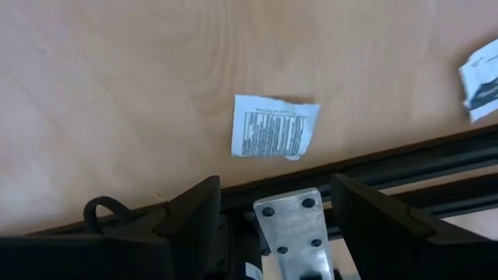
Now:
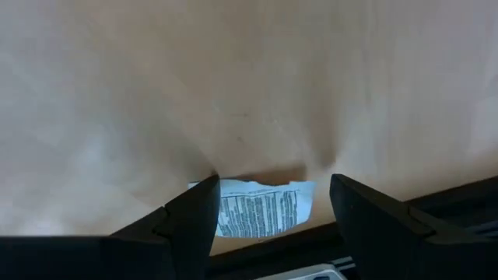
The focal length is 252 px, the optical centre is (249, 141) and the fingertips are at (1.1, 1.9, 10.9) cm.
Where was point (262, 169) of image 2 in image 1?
[286, 94]
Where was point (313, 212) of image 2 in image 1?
[311, 146]
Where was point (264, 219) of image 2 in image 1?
[278, 137]
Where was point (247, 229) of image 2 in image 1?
[264, 146]
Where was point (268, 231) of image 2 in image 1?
[278, 149]
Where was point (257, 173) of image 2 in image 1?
[283, 95]
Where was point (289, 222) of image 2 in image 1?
[294, 145]
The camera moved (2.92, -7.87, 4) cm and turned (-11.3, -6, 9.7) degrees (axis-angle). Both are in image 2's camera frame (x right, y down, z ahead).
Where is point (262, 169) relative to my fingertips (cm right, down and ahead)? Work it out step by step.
Match in image 1: (286, 94)
Lens distortion: small
With the camera's turn undone = (286, 94) rotated by (11.3, 6, -9.7) degrees = (303, 30)
Disparity in y = 30 - 169 = -139 px
Pixels from centre = 30 - 141 = -111 px
Depth = (focal length · move down - pixels from centre · move ahead) / disparity = (252 · (-7.87) - (-111) · 4) / (-139) = (-1983.24 - (-444)) / (-139) = -1539.24 / (-139) = 11.1 cm
Right of the camera = (x - centre x) · depth / focal length = (262 - 249) · 11.1 / 252 = 0.6 cm
Down from the camera = (y - centre y) · depth / focal length = (169 - 141) · 11.1 / 252 = 1.2 cm
From the fingertips = (right, down, depth) - fingertips = (0.6, 1.2, 11.1) - (1.1, 1.9, 10.9) = (-0.5, -0.7, 0.2) cm
Would the fingertips close on that exact spot? yes
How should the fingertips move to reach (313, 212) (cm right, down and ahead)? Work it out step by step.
Match in image 1: (311, 146)
Lens distortion: small
With the camera's turn undone = (311, 146) rotated by (11.3, 6, -9.7) degrees = (337, 82)
Disparity in y = 82 - 212 = -130 px
Pixels from centre = 82 - 141 = -59 px
Depth = (focal length · move down - pixels from centre · move ahead) / disparity = (252 · (-7.87) - (-59) · 4) / (-130) = (-1983.24 - (-236)) / (-130) = -1747.24 / (-130) = 13.4 cm
Right of the camera = (x - centre x) · depth / focal length = (313 - 249) · 13.4 / 252 = 3.4 cm
Down from the camera = (y - centre y) · depth / focal length = (212 - 141) · 13.4 / 252 = 3.8 cm
From the fingertips = (right, down, depth) - fingertips = (3.4, 3.8, 13.4) - (1.1, 1.9, 10.9) = (2.3, 1.9, 2.5) cm
Would the fingertips close on that exact spot? no
